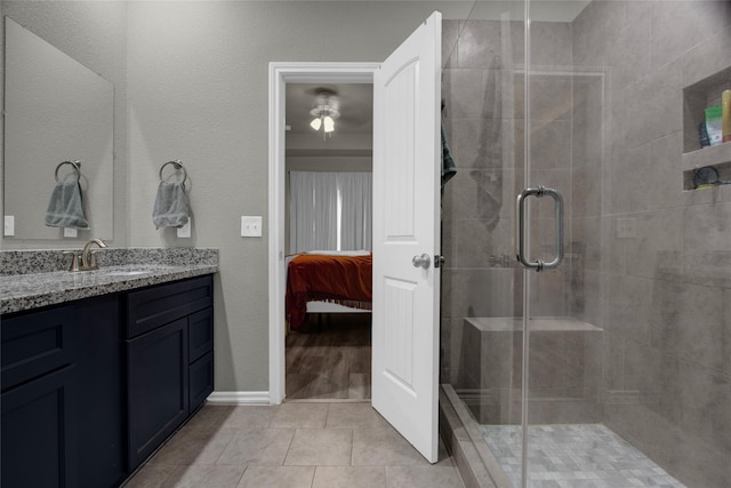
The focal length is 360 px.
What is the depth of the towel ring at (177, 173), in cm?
218.2
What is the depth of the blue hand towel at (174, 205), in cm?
211.3
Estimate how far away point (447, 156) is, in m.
1.802
